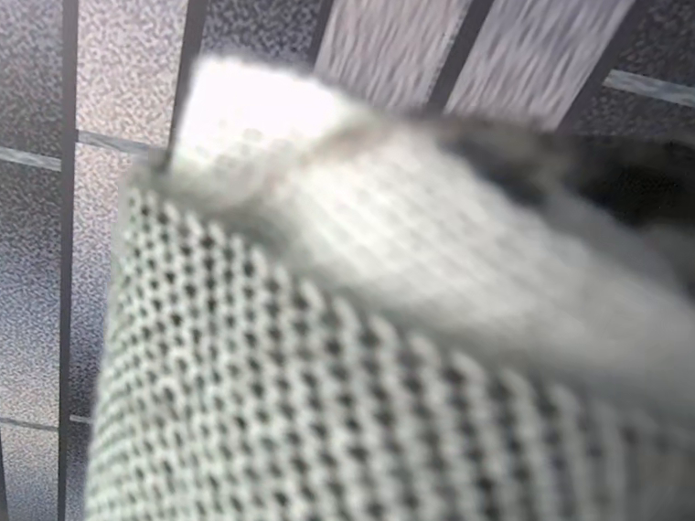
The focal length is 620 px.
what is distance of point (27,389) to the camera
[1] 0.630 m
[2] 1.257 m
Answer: 1
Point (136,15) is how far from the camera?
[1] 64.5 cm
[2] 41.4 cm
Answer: 2
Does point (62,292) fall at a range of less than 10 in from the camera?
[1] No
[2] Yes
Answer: 1
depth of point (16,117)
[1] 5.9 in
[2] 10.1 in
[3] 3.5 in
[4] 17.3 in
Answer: 4
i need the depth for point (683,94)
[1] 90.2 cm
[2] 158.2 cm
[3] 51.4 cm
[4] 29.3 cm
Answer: 3
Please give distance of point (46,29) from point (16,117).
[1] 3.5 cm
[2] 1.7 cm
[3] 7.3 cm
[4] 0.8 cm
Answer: 3
